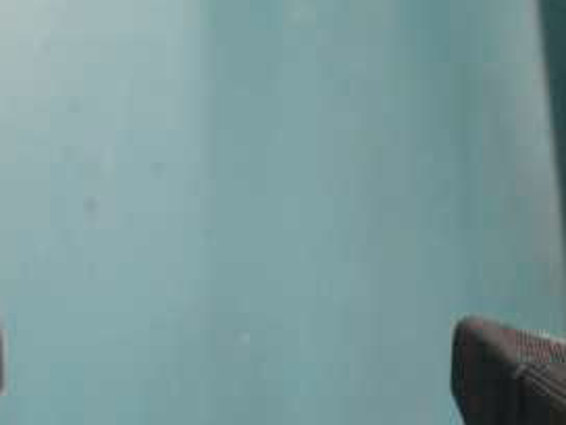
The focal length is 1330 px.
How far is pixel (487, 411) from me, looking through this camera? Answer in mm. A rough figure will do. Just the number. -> 148
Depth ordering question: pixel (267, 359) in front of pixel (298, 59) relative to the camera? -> Yes.
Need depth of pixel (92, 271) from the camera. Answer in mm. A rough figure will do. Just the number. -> 273
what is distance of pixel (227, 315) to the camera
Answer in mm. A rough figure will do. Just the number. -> 271
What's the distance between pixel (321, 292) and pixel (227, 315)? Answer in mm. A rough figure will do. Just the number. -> 20
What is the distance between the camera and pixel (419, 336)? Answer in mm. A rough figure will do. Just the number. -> 272
